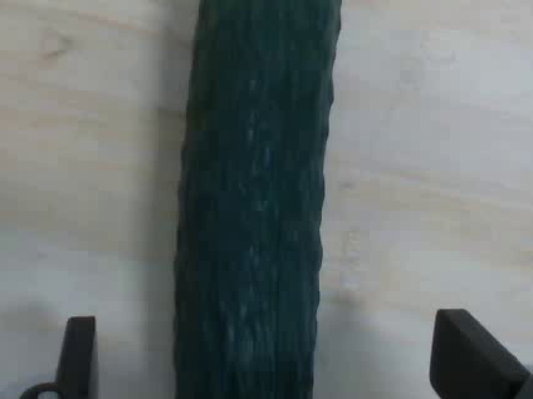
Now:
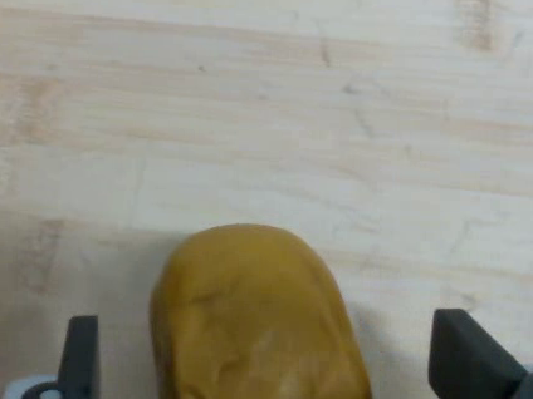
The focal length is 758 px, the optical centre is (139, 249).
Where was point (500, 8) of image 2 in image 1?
out of view
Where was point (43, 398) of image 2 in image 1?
on the gripper
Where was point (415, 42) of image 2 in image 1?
out of view
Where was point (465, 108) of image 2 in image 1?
out of view
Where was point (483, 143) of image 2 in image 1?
out of view
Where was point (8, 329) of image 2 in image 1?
out of view
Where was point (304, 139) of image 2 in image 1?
out of view
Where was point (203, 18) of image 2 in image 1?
out of view
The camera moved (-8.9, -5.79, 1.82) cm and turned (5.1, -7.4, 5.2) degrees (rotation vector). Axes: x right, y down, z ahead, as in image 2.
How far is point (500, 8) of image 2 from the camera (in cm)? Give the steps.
In image 1: out of view, so can't triangulate
Estimated depth ~ 24.7 cm
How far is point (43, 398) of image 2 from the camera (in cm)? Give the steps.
In image 1: it moves with the camera, so can't triangulate
Estimated depth ~ 13.7 cm
